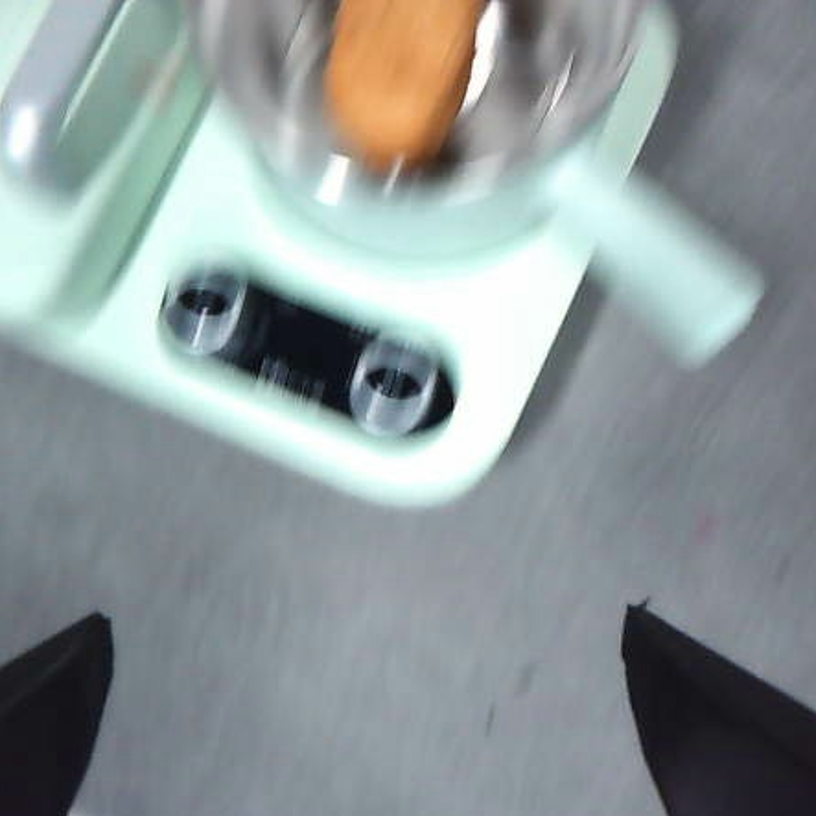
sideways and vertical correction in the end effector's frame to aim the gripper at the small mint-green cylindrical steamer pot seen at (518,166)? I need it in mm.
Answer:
right: 49 millimeters, then up: 57 millimeters
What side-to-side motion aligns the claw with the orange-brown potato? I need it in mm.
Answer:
right: 12 millimeters
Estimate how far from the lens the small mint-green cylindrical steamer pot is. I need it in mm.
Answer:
270 millimeters
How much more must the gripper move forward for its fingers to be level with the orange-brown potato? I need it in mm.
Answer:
209 millimeters
